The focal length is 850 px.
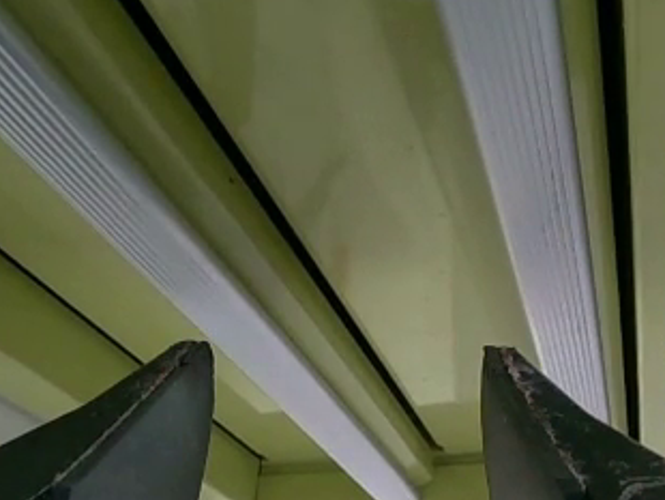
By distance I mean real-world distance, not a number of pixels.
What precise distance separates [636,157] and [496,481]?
5.0 centimetres

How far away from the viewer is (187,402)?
0.130 metres

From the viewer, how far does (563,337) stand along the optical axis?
0.160 meters

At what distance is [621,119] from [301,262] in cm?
8.1

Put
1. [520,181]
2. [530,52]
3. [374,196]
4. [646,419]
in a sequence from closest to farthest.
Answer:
[530,52]
[520,181]
[374,196]
[646,419]

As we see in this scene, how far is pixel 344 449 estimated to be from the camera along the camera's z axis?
226 millimetres

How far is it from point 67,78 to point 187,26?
0.017 metres

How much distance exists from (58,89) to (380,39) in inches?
1.67

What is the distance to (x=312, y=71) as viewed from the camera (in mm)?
121

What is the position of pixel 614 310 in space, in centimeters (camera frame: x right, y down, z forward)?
(5.4, 1.1, 15.7)

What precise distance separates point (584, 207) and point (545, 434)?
41mm

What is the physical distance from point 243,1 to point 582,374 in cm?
10.9

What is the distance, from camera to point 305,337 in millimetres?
182

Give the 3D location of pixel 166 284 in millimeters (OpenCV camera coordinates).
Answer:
(-29, 6, 149)

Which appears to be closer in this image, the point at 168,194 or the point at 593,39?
the point at 593,39

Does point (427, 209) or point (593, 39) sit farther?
point (427, 209)

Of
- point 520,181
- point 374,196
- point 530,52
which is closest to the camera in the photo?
point 530,52

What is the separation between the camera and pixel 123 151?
0.395 feet

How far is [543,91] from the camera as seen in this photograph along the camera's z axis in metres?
0.103

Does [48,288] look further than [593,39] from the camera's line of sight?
Yes

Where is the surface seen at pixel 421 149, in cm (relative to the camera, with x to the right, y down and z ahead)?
(1.4, -1.6, 13.6)

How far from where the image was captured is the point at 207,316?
0.525 ft

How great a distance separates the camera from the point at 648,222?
0.407 feet
